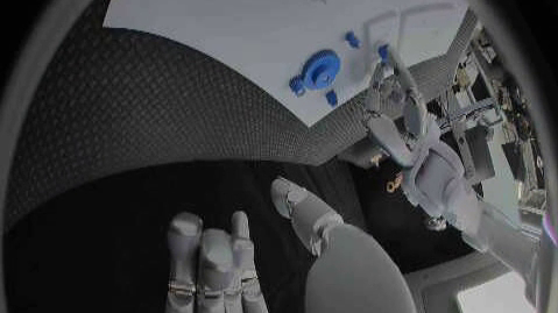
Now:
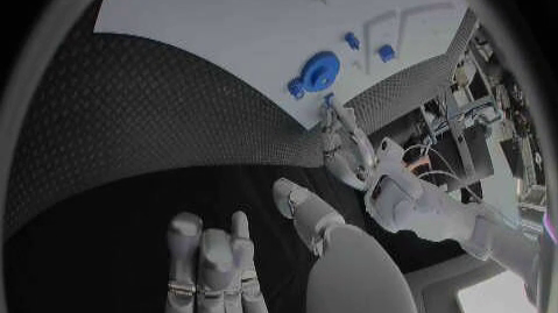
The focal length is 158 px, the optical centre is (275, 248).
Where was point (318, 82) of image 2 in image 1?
[319, 80]
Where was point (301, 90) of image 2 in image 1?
[302, 87]
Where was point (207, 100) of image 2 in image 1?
[211, 96]
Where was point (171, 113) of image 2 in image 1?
[176, 108]
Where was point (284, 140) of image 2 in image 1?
[286, 137]
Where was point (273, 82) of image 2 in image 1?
[274, 79]
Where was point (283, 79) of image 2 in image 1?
[285, 77]
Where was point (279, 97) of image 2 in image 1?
[280, 94]
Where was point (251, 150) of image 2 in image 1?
[252, 146]
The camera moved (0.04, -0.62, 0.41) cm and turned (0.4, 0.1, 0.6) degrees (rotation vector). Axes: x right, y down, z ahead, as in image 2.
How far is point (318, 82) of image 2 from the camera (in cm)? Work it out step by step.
Same point in image 1: (319, 80)
Lens distortion: too large to triangulate
Depth by eye: about 16.4 cm
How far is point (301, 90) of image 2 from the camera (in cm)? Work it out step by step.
Same point in image 1: (302, 87)
Lens distortion: too large to triangulate
Depth by eye: about 17.4 cm
